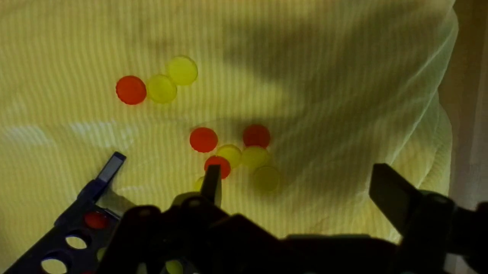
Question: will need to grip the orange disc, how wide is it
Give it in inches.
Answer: Probably around 1.3 inches.

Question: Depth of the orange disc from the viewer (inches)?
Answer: Looks like 12.2 inches.

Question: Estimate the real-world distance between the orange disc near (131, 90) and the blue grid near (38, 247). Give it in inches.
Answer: They're about 6.8 inches apart.

